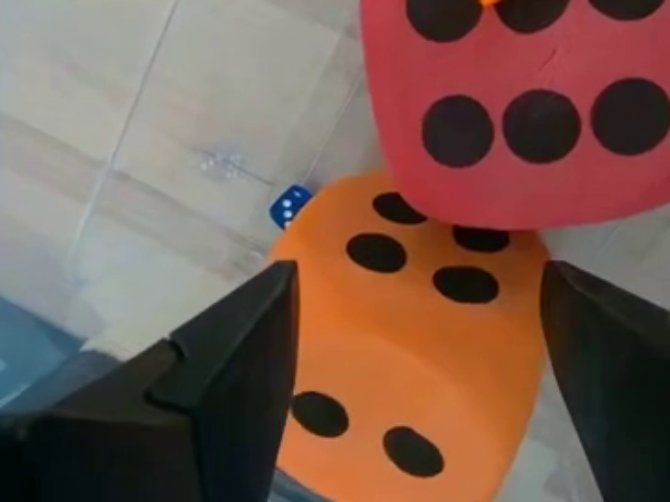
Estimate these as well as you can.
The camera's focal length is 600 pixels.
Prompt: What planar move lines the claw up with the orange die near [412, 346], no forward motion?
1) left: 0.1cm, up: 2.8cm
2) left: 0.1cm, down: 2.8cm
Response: 2

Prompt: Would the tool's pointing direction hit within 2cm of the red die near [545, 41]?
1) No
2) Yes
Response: 1

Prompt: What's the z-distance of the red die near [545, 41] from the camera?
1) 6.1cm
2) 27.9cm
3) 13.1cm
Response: 3

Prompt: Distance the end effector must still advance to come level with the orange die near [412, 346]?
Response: 2.2cm

